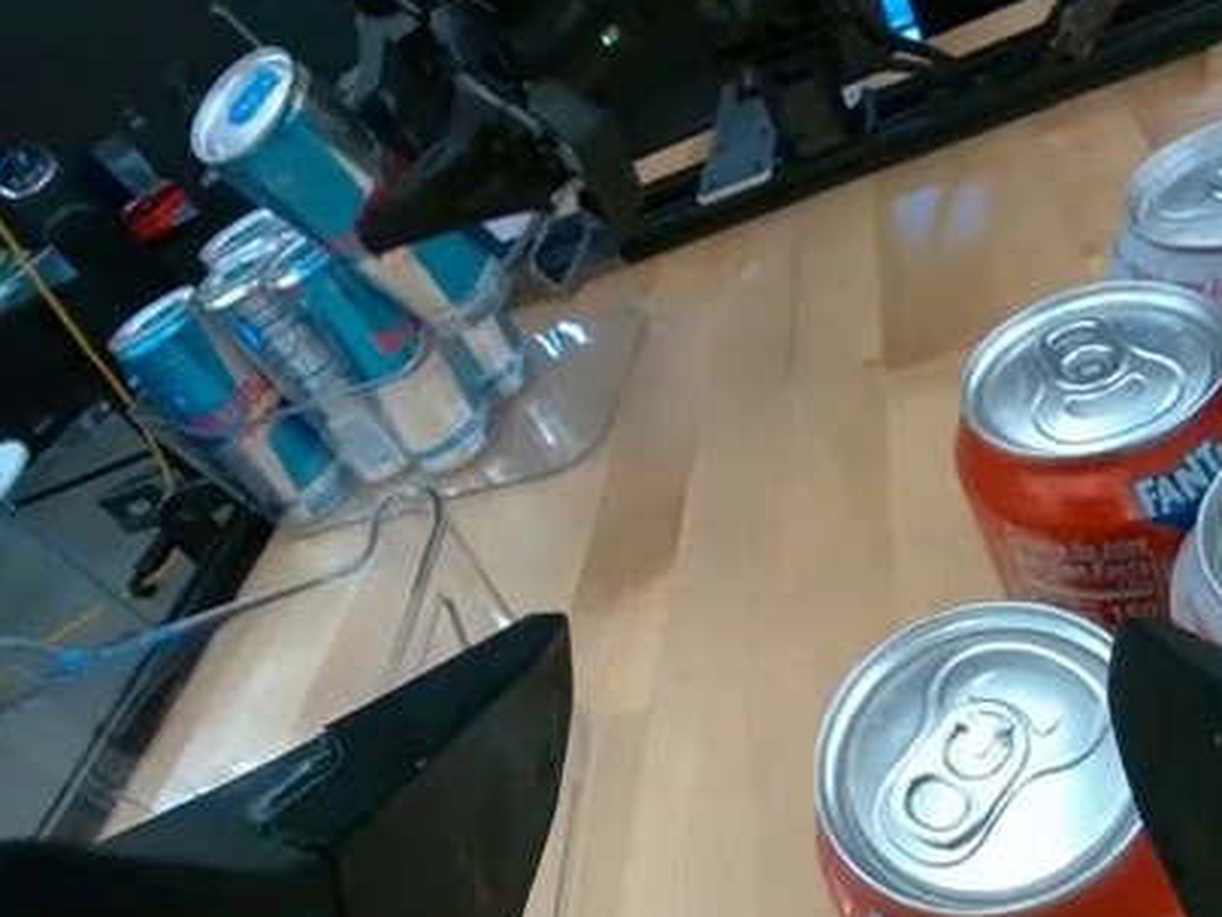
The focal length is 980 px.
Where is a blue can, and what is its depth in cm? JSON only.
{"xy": [204, 382], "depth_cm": 52.0}
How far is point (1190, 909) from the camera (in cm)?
8.9
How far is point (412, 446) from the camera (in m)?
0.531
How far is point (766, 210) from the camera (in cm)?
61.7
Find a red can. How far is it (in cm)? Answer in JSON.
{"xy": [1117, 397], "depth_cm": 19.2}
